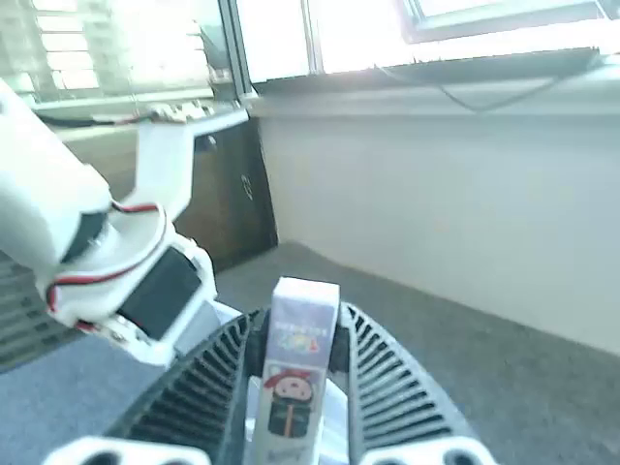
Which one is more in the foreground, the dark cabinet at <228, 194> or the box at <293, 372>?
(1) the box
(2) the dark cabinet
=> (1) the box
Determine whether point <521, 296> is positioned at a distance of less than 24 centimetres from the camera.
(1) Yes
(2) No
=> (2) No
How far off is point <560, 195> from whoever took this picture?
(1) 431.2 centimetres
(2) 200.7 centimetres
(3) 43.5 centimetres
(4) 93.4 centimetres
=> (3) 43.5 centimetres
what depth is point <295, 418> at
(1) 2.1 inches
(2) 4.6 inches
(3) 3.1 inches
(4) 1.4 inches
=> (2) 4.6 inches
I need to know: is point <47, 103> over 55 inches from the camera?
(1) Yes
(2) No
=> (2) No
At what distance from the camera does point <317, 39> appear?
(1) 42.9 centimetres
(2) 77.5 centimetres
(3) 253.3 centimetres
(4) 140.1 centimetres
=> (2) 77.5 centimetres
